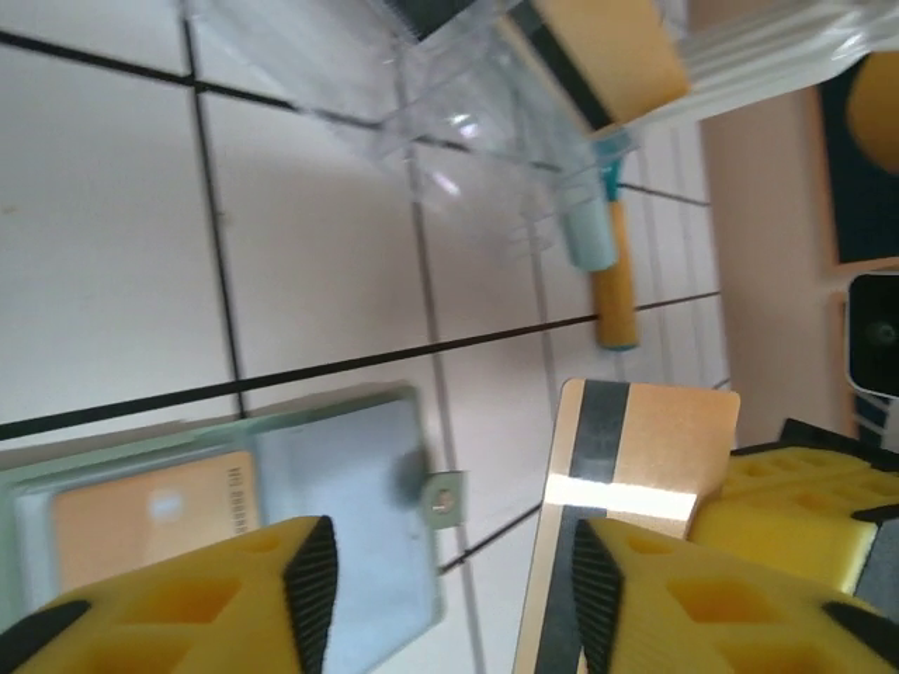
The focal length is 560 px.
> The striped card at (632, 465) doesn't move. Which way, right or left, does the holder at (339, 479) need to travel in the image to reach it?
right
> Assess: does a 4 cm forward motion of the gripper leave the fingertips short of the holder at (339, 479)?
yes
